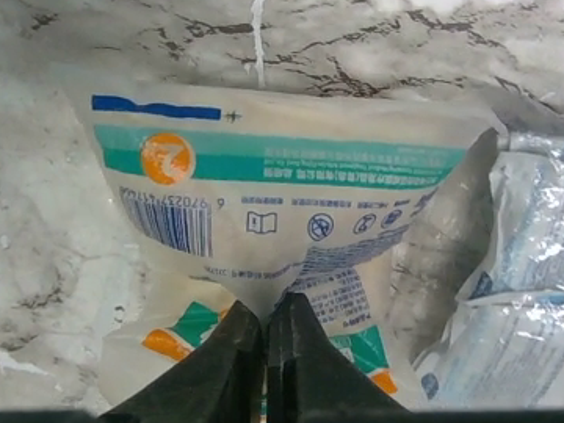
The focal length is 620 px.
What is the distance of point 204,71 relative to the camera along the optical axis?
16.4 cm

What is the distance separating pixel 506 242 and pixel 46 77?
0.422 ft

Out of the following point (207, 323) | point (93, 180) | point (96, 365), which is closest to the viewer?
point (207, 323)

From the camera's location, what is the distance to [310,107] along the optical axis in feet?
0.420

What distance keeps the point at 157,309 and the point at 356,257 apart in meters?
0.052

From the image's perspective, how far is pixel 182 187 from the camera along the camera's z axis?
0.128 metres

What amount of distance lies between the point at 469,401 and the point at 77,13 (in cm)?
16.0

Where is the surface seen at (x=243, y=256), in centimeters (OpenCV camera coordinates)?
(-0.8, 1.0, 13.4)

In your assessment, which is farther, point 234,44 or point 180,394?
point 234,44

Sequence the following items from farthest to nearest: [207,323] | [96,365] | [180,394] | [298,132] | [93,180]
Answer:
1. [96,365]
2. [93,180]
3. [207,323]
4. [298,132]
5. [180,394]

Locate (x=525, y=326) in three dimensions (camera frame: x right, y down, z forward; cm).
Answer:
(6.8, 3.2, 16.8)

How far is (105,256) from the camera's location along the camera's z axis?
0.610 feet

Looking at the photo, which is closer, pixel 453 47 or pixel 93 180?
pixel 453 47

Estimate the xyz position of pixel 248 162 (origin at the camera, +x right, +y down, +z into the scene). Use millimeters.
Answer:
(-7, -10, 125)

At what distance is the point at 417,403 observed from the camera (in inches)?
7.17

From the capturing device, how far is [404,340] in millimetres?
186

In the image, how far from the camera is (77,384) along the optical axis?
0.204 m

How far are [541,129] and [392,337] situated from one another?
0.073m

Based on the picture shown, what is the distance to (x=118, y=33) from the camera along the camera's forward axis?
16.2 cm

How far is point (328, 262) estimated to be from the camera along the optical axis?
0.141 m

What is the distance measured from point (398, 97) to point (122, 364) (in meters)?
0.098

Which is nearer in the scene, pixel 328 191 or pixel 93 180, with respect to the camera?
pixel 328 191

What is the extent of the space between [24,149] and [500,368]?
0.499 ft
